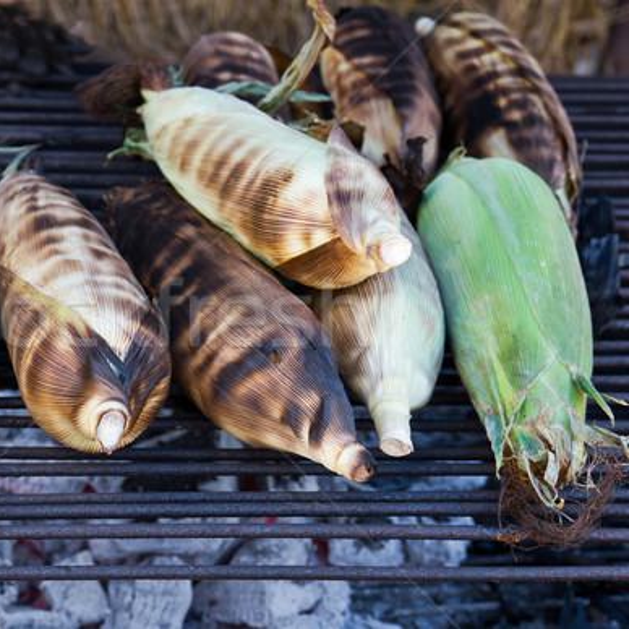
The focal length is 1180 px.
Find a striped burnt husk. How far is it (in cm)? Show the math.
Location: (237, 333)
Opposite edges: (124, 190), (354, 479)
Span in the image = √((354 − 124)² + (479 − 190)²) = 369 px
Physical span ≈ 19.4 cm
Depth = focal length × physical span / span in the image = 1180 × 19.4 / 369 = 62.0 cm
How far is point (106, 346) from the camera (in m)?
0.592
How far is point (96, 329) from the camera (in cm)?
59.8
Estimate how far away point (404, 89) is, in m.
0.803
